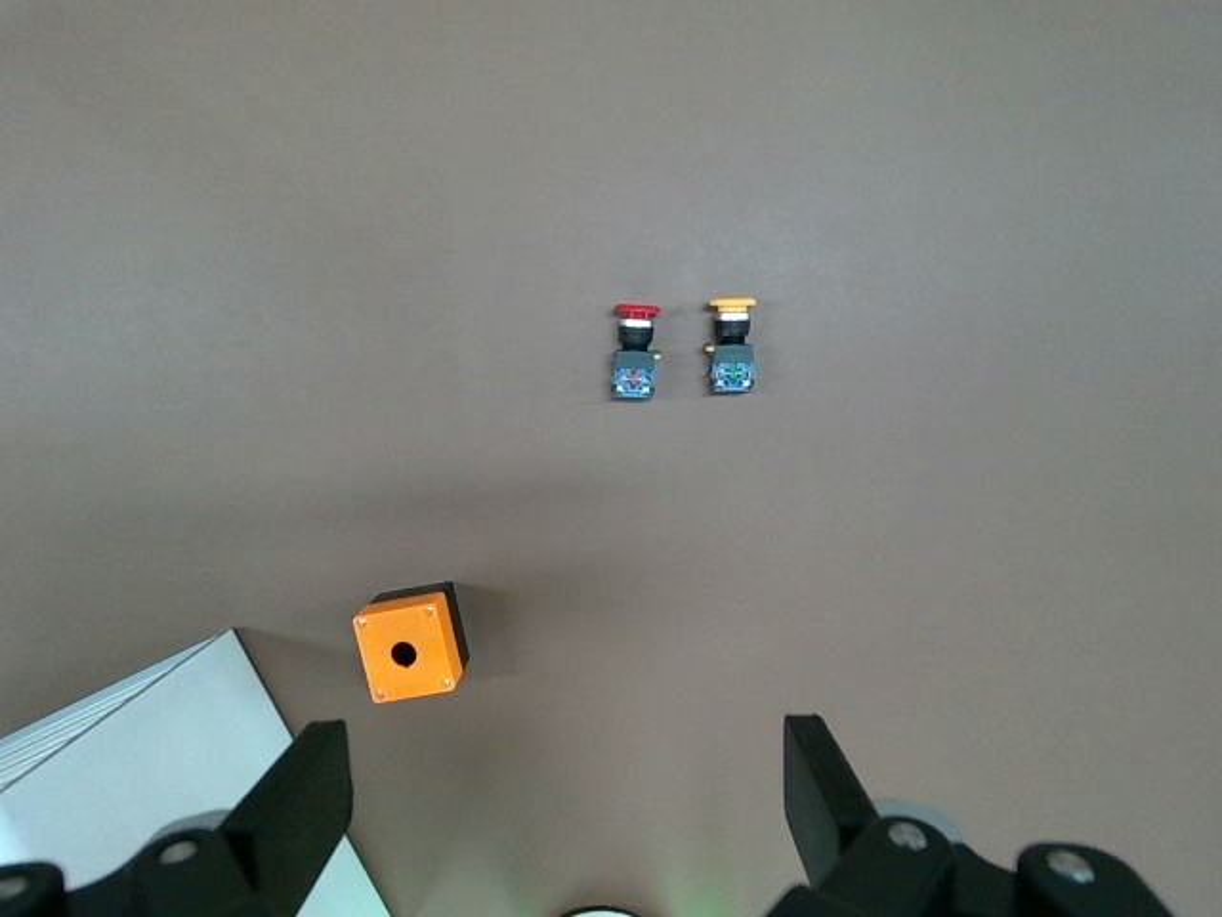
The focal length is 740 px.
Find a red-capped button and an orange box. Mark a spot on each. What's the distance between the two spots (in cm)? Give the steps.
Red-capped button: pixel (631, 310), depth ≈ 60.4 cm
Orange box: pixel (409, 631), depth ≈ 60.9 cm
Gap in the image plane ≈ 32.0 cm
Depth gap = 60.9 − 60.4 = 0.5 cm
Total distance = √(gap in the image plane² + depth gap²) = √(32.0² + 0.5²) = 32.0 cm
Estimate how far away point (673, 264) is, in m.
0.623
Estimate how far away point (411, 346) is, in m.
0.639
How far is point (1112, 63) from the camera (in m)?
0.592
